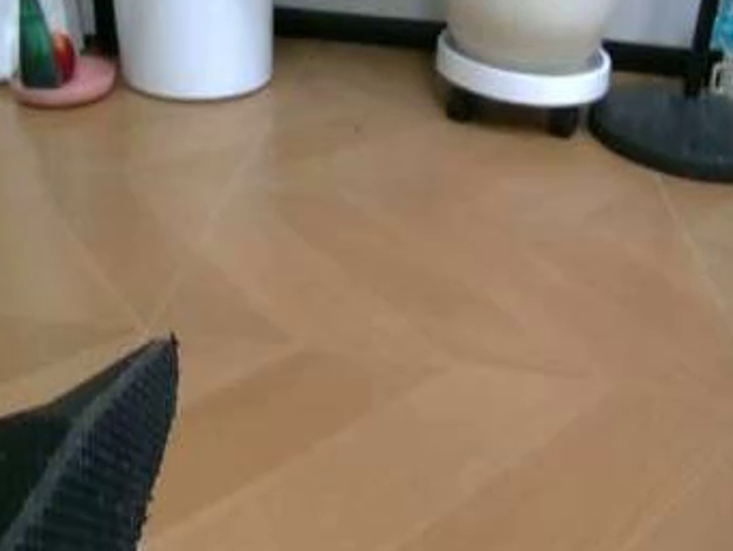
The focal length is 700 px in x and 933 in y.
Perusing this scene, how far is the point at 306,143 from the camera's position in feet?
4.655

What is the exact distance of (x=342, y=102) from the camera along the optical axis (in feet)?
5.322

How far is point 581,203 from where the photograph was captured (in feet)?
4.123

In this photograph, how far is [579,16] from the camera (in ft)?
4.627

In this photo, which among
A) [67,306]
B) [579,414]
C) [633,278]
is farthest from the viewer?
[633,278]

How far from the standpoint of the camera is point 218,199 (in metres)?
1.218

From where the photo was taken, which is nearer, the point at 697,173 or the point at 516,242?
the point at 516,242

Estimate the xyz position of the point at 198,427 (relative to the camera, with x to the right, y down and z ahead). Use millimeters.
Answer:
(-186, 127, 778)

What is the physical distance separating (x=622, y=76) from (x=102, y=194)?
1345 millimetres

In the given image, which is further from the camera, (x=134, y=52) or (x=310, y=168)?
(x=134, y=52)

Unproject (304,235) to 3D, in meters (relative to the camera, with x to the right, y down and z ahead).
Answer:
(-0.098, -0.046, 1.130)

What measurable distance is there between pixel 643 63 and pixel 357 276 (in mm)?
1245

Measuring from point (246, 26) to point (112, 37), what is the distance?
0.496 metres

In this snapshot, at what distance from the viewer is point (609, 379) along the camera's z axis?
86.9cm

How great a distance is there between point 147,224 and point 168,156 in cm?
24.4

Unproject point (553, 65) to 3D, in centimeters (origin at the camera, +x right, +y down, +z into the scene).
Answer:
(38.7, -32.2, 144.6)

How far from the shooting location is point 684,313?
99.3 cm

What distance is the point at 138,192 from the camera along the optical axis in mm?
1222

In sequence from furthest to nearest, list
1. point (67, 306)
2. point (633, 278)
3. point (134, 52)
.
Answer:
point (134, 52) → point (633, 278) → point (67, 306)

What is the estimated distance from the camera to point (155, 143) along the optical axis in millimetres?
1382

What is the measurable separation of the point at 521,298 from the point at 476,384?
0.640 ft

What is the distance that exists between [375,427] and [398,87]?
103.5 centimetres
